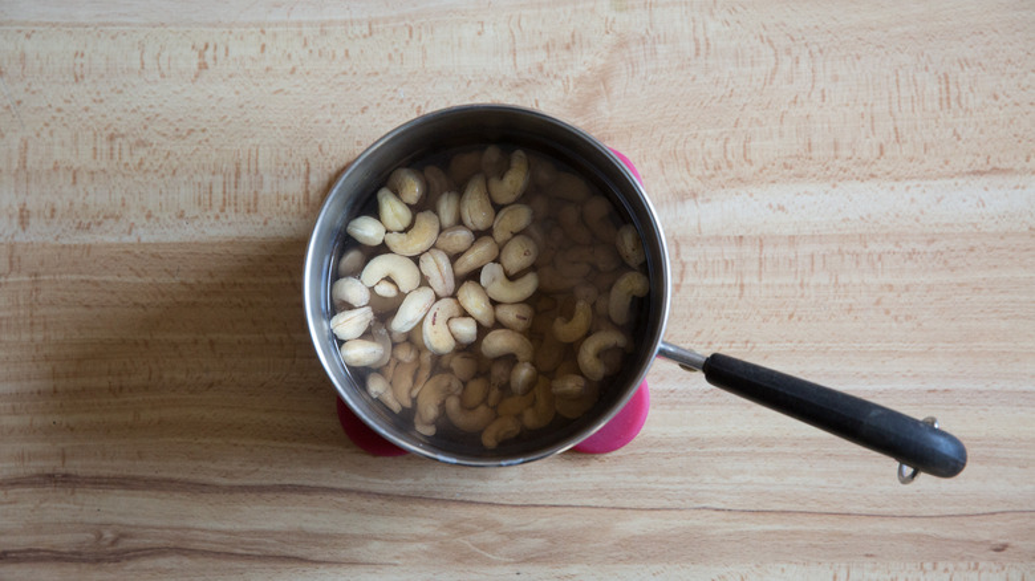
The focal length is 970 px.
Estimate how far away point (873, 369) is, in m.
0.530
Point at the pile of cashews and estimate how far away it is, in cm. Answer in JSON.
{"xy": [487, 295], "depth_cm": 48.0}
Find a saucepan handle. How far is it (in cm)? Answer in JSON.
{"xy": [835, 411], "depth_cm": 39.6}
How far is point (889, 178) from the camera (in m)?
0.535
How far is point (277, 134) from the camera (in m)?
0.532
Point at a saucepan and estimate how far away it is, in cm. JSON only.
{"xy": [648, 333], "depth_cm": 45.7}
